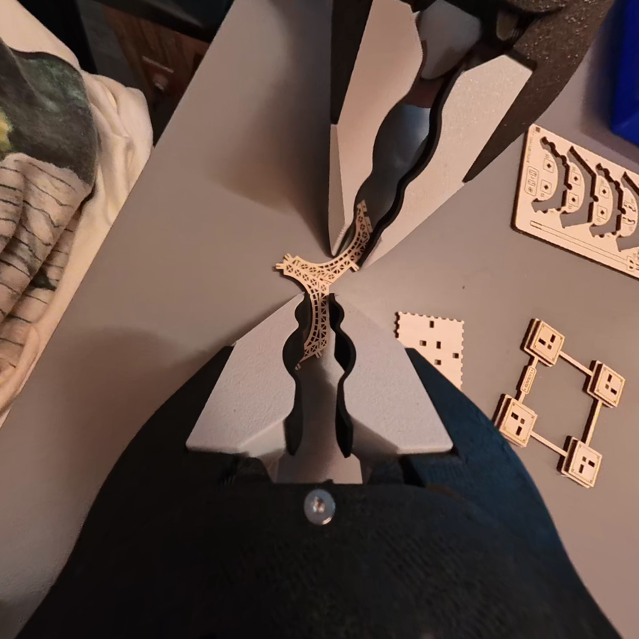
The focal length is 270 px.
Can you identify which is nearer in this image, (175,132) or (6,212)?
(6,212)

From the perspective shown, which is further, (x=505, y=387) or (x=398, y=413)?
(x=505, y=387)

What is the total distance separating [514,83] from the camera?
0.340ft

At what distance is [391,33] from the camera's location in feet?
0.328

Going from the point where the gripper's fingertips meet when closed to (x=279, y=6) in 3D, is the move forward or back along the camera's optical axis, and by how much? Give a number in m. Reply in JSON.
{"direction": "forward", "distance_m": 0.024}

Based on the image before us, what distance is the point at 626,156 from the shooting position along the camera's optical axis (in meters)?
0.229

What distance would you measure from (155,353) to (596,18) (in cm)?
22.2

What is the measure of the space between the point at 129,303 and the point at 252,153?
4.35 inches

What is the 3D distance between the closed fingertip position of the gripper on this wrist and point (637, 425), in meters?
0.257

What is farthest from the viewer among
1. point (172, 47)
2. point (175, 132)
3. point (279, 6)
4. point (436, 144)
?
point (172, 47)

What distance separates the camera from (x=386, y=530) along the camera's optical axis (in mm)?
47

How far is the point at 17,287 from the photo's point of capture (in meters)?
0.141

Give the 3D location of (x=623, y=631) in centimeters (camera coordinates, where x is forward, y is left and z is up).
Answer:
(17.7, -20.0, -20.6)

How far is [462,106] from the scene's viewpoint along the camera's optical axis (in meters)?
0.109

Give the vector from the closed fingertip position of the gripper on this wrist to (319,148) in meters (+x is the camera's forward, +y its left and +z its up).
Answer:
(0.018, 0.000, 0.094)

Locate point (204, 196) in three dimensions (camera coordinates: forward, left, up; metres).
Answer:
(0.153, 0.066, 0.070)

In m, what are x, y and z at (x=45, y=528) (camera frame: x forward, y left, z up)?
(0.121, 0.124, -0.094)

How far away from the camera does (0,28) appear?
6.43 inches

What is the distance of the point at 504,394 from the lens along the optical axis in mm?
177

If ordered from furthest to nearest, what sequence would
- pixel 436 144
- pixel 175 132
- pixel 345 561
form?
1. pixel 175 132
2. pixel 436 144
3. pixel 345 561

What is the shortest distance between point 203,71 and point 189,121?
0.114 feet

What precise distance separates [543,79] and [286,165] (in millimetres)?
123

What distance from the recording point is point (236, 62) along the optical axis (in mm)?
166

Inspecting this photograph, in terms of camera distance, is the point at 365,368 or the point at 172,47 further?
the point at 172,47

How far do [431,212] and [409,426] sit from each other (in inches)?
4.33

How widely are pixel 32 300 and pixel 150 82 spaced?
895mm

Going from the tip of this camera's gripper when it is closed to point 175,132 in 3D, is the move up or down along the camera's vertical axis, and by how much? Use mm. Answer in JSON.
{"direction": "up", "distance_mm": 93}
